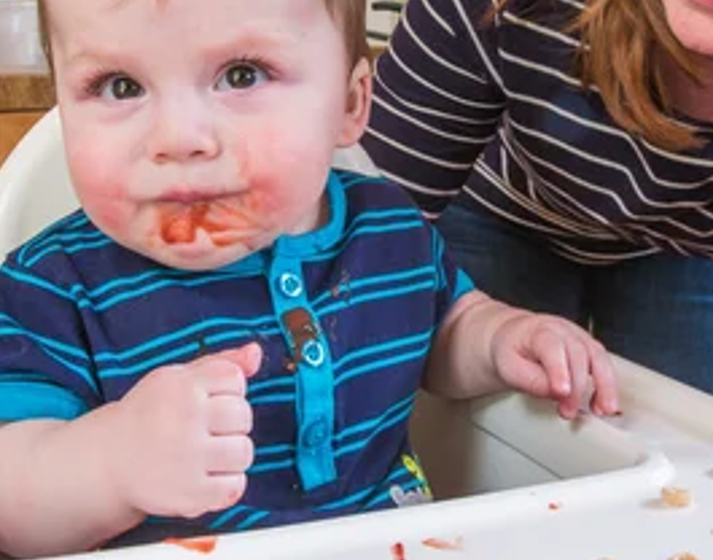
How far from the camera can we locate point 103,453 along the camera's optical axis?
1.78 ft

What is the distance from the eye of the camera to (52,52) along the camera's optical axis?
0.65 meters

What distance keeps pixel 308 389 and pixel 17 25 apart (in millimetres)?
1841

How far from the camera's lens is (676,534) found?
532 millimetres

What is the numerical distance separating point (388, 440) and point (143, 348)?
7.2 inches

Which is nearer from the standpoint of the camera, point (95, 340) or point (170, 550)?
point (170, 550)

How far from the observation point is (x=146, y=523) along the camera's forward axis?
68cm

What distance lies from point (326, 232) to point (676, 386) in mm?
241

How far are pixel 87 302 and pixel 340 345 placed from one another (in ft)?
0.54

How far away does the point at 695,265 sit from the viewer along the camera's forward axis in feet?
3.81

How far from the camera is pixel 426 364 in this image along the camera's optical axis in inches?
32.7

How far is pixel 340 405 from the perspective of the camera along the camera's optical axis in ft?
2.41

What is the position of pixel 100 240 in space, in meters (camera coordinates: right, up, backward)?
(-0.16, 0.02, -0.71)

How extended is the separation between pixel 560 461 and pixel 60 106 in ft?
1.20

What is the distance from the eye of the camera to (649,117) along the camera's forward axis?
2.93 feet

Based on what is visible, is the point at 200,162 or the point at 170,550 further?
the point at 200,162

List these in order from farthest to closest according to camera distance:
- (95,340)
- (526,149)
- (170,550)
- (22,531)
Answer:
1. (526,149)
2. (95,340)
3. (22,531)
4. (170,550)

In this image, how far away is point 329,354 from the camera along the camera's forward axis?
0.72m

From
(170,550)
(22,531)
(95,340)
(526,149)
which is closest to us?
(170,550)

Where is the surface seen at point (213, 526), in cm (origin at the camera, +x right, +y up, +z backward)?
(-8, -15, -68)

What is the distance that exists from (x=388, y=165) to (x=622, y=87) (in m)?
0.25

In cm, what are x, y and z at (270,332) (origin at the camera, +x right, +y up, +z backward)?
(-5, -3, -71)

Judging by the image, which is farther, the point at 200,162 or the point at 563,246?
the point at 563,246
